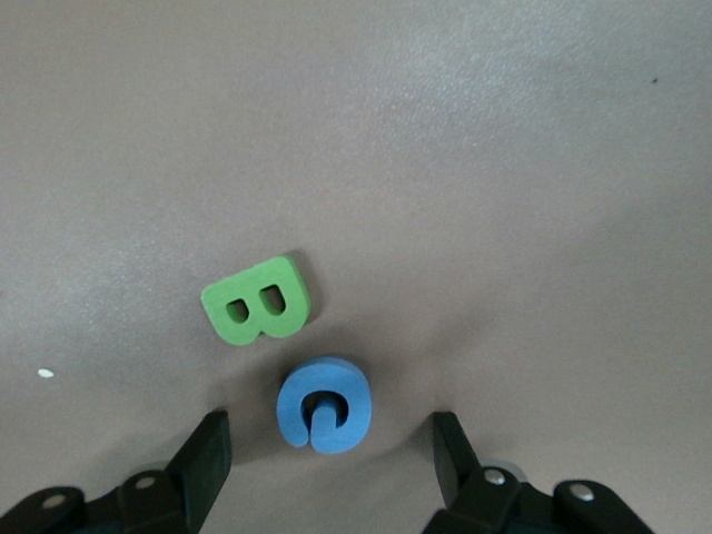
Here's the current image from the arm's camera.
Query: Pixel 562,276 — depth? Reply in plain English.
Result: The distance between the lens and pixel 562,276 is 14.1cm.
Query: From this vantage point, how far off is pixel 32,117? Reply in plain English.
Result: Pixel 32,117 has a depth from the camera of 13.8cm.
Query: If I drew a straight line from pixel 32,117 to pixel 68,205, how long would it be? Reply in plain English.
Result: distance from pixel 32,117 to pixel 68,205 is roughly 3.0cm
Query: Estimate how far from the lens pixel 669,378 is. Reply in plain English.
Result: Pixel 669,378 is at a depth of 14.5cm.
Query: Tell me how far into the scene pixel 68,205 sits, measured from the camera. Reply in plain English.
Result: The picture puts pixel 68,205 at a depth of 14.2cm.
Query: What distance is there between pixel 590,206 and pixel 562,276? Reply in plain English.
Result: The direct distance between pixel 590,206 and pixel 562,276 works out to 2.4cm.
